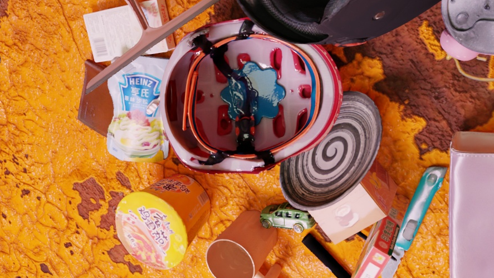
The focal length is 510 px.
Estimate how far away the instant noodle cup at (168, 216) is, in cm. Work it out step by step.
Edge pixels: (115, 214), (209, 214)
Actual size ≈ 15.9 cm
Size in pixels = 209 - 115 = 94 px
Depth = focal length × actual size / size in pixels = 510 × 15.9 / 94 = 86.3 cm
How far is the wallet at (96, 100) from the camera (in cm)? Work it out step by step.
Edge pixels: (103, 64), (94, 130)
Actual size ≈ 11.8 cm
Size in pixels = √((103 - 94)² + (130 - 64)²) = 67 px
Depth = focal length × actual size / size in pixels = 510 × 11.8 / 67 = 89.8 cm
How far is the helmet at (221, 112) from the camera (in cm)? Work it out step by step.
Edge pixels: (160, 95), (342, 95)
Actual size ≈ 25.7 cm
Size in pixels = 342 - 160 = 182 px
Depth = focal length × actual size / size in pixels = 510 × 25.7 / 182 = 72.0 cm
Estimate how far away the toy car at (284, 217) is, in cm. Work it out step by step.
Edge pixels: (260, 215), (315, 222)
Actual size ≈ 8.8 cm
Size in pixels = √((315 - 260)² + (222 - 215)²) = 55 px
Depth = focal length × actual size / size in pixels = 510 × 8.8 / 55 = 81.6 cm
